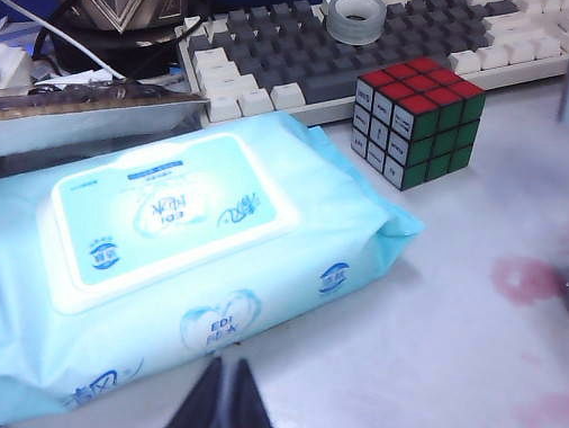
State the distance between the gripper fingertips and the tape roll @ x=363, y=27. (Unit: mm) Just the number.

331

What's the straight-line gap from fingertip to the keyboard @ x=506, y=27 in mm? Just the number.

386

